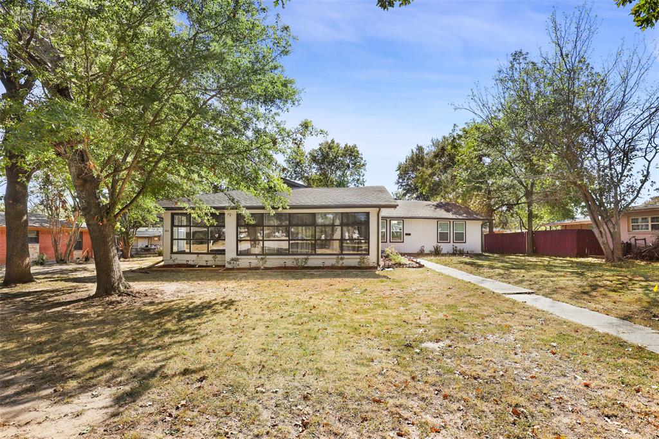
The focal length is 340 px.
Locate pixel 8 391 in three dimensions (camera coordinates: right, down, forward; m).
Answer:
(-3.84, 2.05, 4.09)

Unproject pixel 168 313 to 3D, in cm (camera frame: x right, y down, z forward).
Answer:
(-366, 214, 782)

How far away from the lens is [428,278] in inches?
492

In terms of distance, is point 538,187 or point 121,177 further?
point 538,187

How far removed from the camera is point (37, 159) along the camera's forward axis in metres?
10.3

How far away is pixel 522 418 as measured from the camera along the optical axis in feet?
11.1

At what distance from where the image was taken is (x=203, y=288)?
11.1 metres

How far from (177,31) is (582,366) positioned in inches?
419

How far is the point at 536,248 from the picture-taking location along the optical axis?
2520 centimetres

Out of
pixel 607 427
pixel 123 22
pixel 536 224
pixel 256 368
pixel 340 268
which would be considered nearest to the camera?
pixel 607 427

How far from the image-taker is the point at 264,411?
354 centimetres

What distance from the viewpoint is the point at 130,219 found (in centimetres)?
2167

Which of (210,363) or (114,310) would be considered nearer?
(210,363)

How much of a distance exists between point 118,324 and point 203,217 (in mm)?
7290

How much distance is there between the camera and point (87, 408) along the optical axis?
366 cm

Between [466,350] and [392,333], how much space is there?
1.31m

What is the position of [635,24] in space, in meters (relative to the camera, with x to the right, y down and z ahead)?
(4.56, -2.90, 5.10)

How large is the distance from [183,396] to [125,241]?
24.1 meters

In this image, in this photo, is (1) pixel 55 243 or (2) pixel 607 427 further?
(1) pixel 55 243

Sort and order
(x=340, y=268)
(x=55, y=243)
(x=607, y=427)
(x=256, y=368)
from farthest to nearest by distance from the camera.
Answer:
(x=55, y=243), (x=340, y=268), (x=256, y=368), (x=607, y=427)

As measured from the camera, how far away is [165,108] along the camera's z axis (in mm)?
8531

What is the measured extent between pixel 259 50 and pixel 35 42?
6075mm

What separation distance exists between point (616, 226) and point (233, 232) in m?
19.4
